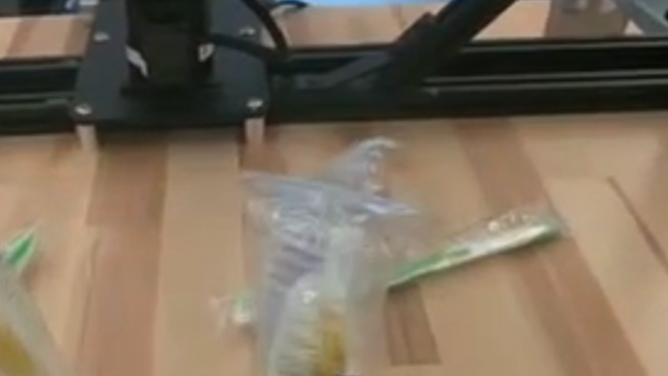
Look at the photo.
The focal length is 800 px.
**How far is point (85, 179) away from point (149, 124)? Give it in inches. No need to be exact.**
2 in

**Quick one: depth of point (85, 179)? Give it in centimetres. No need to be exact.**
47 cm

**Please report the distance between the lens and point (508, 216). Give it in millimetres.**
448 mm

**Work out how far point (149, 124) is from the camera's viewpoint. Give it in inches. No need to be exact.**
19 in

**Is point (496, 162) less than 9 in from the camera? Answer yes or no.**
no

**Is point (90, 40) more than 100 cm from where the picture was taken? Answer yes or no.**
no

